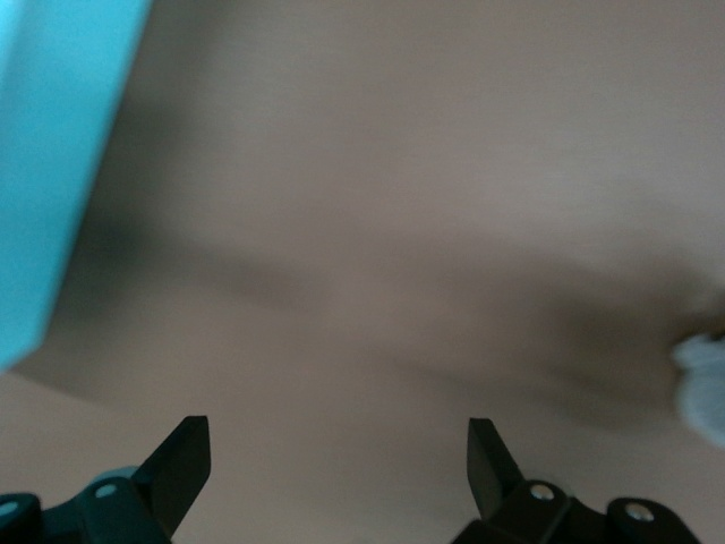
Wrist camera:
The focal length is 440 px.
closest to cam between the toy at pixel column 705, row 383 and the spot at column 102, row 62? Pretty sure it's the spot at column 102, row 62.
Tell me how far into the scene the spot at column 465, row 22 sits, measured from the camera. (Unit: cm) I'd estimate 25.6 cm.
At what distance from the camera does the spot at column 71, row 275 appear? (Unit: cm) It's roughly 29.3 cm from the lens.
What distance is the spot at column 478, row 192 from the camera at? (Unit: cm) About 28.1 cm.
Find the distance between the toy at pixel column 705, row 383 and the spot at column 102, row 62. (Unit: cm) It comes to 42.6 cm.
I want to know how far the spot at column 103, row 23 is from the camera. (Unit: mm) It's about 215 mm away.
